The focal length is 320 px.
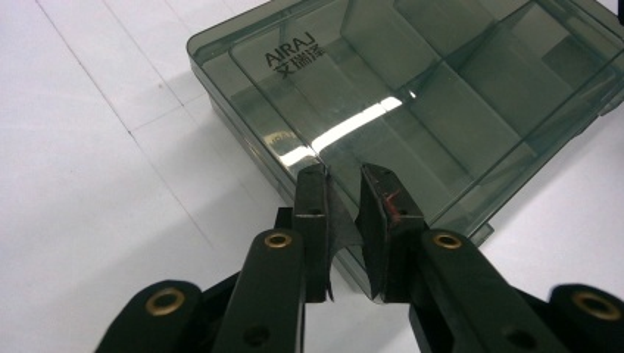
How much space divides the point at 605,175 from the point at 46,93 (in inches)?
12.95

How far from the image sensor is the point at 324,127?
0.439 ft

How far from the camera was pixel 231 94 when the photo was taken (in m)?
0.130

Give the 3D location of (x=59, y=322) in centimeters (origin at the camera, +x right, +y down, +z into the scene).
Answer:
(-10.5, 6.1, 13.2)

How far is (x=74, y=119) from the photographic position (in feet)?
0.535

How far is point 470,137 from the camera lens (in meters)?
0.168

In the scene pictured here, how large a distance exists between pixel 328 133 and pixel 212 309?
0.282 feet

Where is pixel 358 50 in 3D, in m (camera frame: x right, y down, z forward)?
(0.028, -0.078, 0.197)

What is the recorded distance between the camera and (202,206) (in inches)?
6.19

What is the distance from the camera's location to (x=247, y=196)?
16.2 centimetres

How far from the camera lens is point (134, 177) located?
0.516ft

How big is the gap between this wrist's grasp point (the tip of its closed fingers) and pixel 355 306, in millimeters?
67

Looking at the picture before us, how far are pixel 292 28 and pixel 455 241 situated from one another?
12.2cm

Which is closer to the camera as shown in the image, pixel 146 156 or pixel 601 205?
pixel 146 156

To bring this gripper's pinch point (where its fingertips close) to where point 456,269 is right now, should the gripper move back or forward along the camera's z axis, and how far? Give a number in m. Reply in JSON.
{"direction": "back", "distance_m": 0.052}

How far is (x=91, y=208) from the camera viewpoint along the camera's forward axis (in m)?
0.149

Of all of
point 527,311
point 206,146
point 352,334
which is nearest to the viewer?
point 527,311

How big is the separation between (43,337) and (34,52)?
0.481 ft

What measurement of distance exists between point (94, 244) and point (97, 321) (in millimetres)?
33

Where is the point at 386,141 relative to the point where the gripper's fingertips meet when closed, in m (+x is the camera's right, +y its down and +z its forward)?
(0.022, -0.023, 0.025)

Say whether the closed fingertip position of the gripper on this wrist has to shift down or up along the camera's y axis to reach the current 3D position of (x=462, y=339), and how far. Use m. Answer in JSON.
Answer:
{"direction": "down", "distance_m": 0.019}

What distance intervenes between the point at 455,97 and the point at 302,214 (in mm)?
122

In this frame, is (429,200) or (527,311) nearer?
(527,311)

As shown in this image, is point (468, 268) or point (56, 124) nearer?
point (468, 268)

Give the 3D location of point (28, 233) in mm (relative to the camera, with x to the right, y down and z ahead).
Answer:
(-127, 25, 142)

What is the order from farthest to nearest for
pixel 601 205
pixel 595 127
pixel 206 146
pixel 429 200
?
pixel 595 127
pixel 601 205
pixel 206 146
pixel 429 200

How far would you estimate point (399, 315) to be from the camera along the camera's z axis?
6.01 inches
